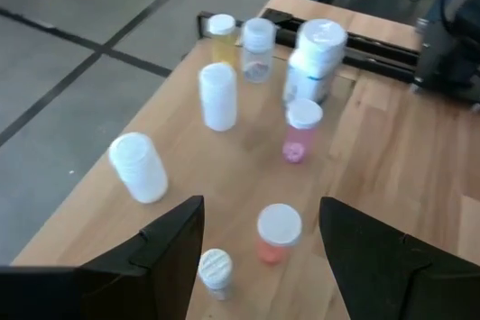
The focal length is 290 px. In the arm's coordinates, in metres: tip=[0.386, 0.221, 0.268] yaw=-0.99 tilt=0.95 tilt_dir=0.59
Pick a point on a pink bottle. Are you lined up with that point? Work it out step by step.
Pink bottle: at (304, 114)
Going straight down, the gripper lands at: (257, 285)
Offset right in the image ≈ 0.039 m
Offset up in the image ≈ 0.113 m
Image right, in the arm's axes = (cos(yaw), sin(yaw)) = (cos(-0.99), sin(-0.99)) = (0.549, -0.836)
Image up, in the arm's axes = (-sin(yaw), cos(yaw)) = (0.836, 0.549)
Move = offset right × image right + offset up × image up = 0.039 × (0.549, -0.836) + 0.113 × (0.836, 0.549) = (0.116, 0.029) m
New position = tip + move = (0.386, 0.221) + (0.116, 0.029) = (0.502, 0.250) m
Distance to move = √(0.116² + 0.029²) = 0.120 m
Lined up (within 0.02 m)? 0.120 ≥ 0.02, so no
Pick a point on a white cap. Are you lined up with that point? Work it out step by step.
White cap: at (280, 225)
Going straight down, the gripper lands at: (257, 285)
Offset right in the image ≈ 0.012 m
Offset up in the image ≈ 0.022 m
Image right, in the arm's axes = (cos(yaw), sin(yaw)) = (cos(-0.99), sin(-0.99)) = (0.549, -0.836)
Image up, in the arm's axes = (-sin(yaw), cos(yaw)) = (0.836, 0.549)
Move = offset right × image right + offset up × image up = 0.012 × (0.549, -0.836) + 0.022 × (0.836, 0.549) = (0.025, 0.002) m
New position = tip + move = (0.386, 0.221) + (0.025, 0.002) = (0.411, 0.223) m
Distance to move = √(0.025² + 0.002²) = 0.025 m
Lined up (within 0.02 m)? 0.025 ≥ 0.02, so no
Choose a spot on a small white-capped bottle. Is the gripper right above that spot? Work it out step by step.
Small white-capped bottle: at (217, 79)
Going straight down, the gripper lands at: (257, 285)
Offset right in the image ≈ -0.032 m
Offset up in the image ≈ 0.155 m
Image right, in the arm's axes = (cos(yaw), sin(yaw)) = (cos(-0.99), sin(-0.99)) = (0.549, -0.836)
Image up, in the arm's axes = (-sin(yaw), cos(yaw)) = (0.836, 0.549)
Move = offset right × image right + offset up × image up = -0.032 × (0.549, -0.836) + 0.155 × (0.836, 0.549) = (0.112, 0.112) m
New position = tip + move = (0.386, 0.221) + (0.112, 0.112) = (0.498, 0.333) m
Distance to move = √(0.112² + 0.112²) = 0.158 m
Lined up (within 0.02 m)? 0.158 ≥ 0.02, so no
